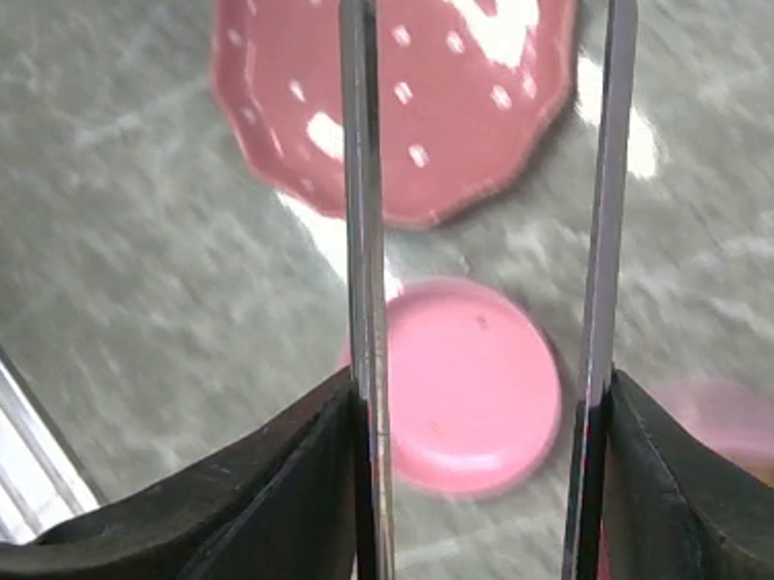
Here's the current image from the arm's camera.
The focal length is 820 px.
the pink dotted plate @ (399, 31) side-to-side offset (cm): left 5.6
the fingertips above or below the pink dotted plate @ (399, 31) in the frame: below
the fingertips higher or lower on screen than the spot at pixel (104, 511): higher
